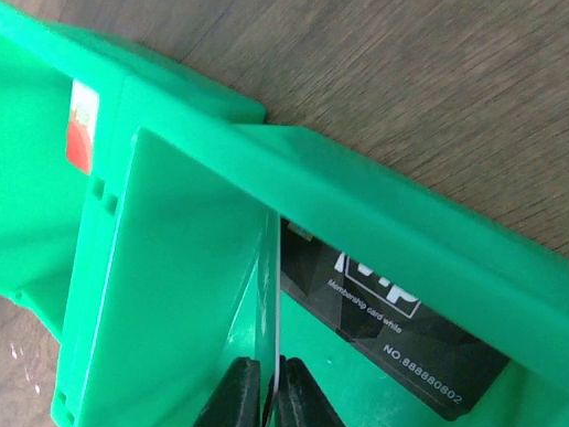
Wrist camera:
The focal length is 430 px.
### how far apart point (137, 355) and point (438, 13)
[centimetres] Just the number.
15.4

### is point (137, 355) nearer to camera compared to point (249, 372)
True or false?
false

### Give me the depth of point (233, 238). [centimetres] Just the number.
16.1

### How far into the scene is point (38, 15), counting from the camera (centimetres)? Just the number.
27.0

### How far is point (438, 13) from me, looking through this camera (centimetres)? Just the number.
13.9

### Can you tell how far point (4, 140) is from the camera (centimetres)? Just the number.
19.8

### Please determine how far apart point (233, 238) and point (11, 82) are. [centimetres] Just the number.
12.6

### Work out how far point (11, 82) is from the camera's viewpoint. [centimetres] Just the number.
18.6

